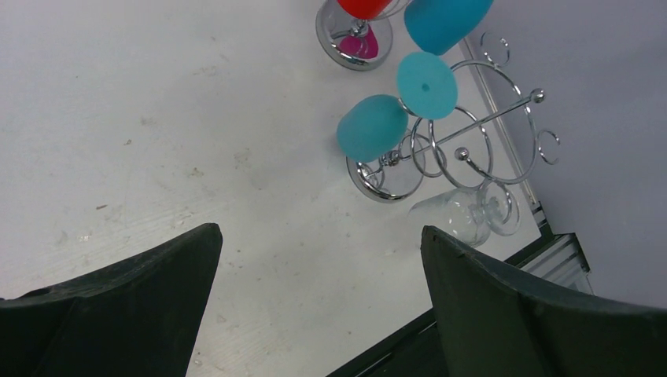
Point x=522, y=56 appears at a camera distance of 27 inches.
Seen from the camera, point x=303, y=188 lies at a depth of 21 inches.
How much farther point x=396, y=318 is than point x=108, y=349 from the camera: 19 inches.
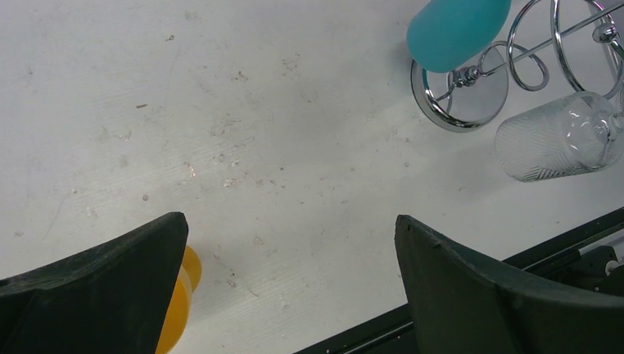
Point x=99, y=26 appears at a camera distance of 16 inches.
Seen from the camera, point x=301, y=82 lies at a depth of 18 inches.
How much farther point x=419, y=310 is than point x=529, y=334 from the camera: 2 inches.
